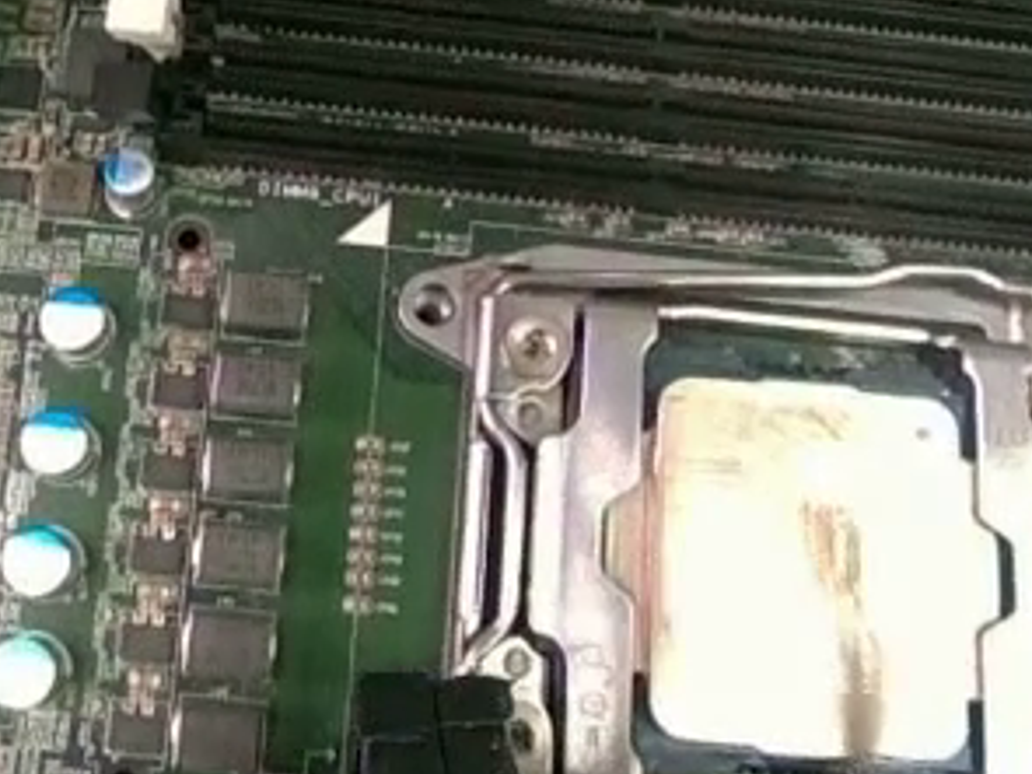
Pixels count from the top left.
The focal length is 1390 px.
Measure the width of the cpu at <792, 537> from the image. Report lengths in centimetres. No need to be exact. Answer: 5 centimetres.
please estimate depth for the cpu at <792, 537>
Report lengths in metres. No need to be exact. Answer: 0.17 metres.
